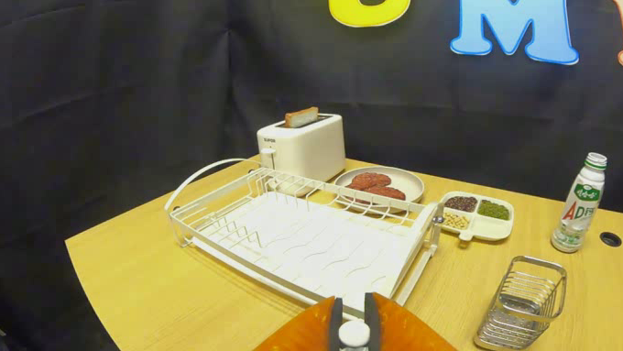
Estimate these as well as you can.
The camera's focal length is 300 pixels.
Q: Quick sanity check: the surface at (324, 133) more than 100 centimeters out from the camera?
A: Nope.
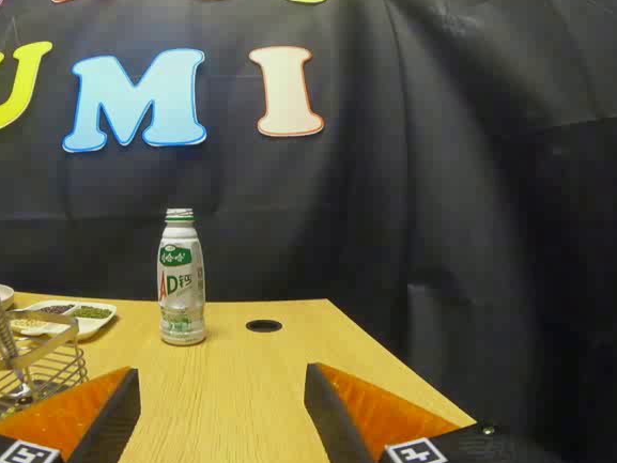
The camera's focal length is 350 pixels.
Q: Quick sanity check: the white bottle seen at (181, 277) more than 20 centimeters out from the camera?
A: Yep.
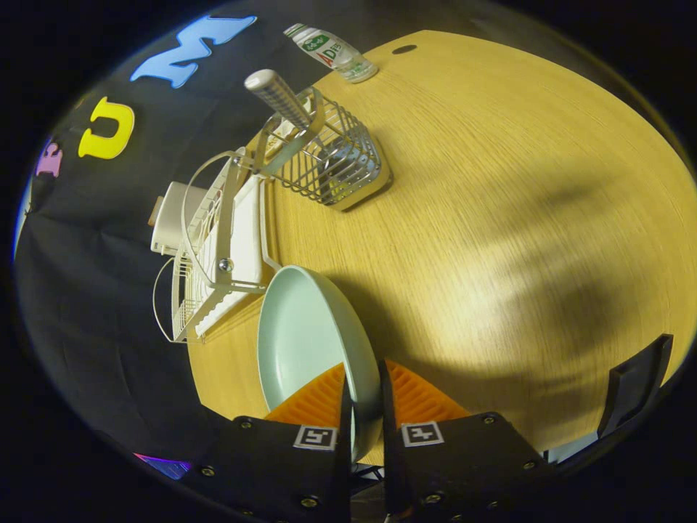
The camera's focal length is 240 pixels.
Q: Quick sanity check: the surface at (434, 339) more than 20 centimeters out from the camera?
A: Nope.
